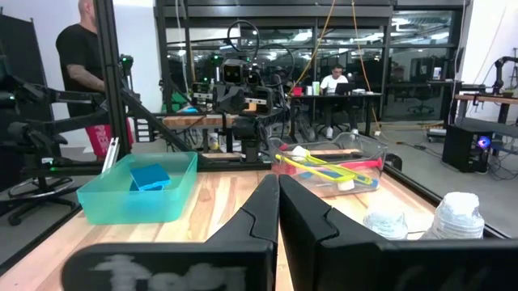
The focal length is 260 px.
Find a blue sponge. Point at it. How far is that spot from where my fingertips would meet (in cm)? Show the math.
Where the fingertips would meet: pixel (282, 188), depth ≈ 10.9 cm
Blue sponge: pixel (150, 176), depth ≈ 55.6 cm
Ahead = object depth − fingertip depth = 55.6 − 10.9 = 44.7 cm
Right of the fingertips ≈ -23.7 cm
Down from the fingertips ≈ 5.2 cm
Total distance = √(ahead² + right² + down²) = √(44.7² + (-23.7)² + 5.2²) = 50.9 cm
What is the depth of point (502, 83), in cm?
304.2
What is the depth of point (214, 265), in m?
0.033
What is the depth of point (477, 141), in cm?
279.1
